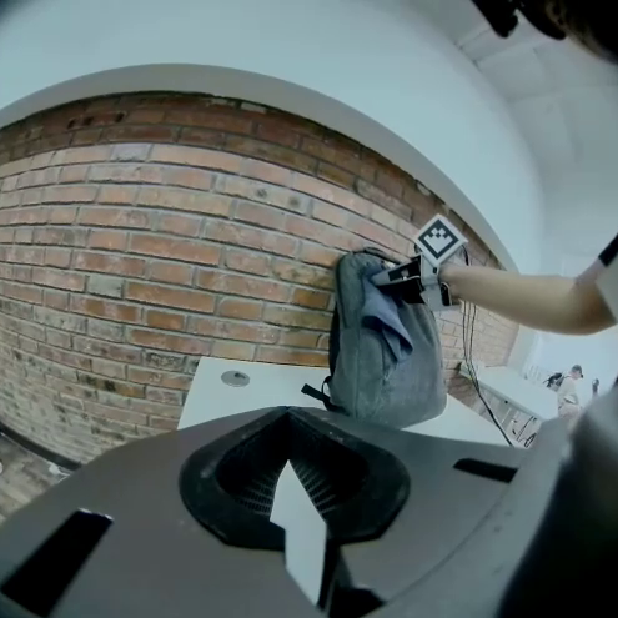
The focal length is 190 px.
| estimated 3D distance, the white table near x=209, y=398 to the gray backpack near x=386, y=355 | 33.5 cm |
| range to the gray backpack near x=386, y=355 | 30.1 cm |
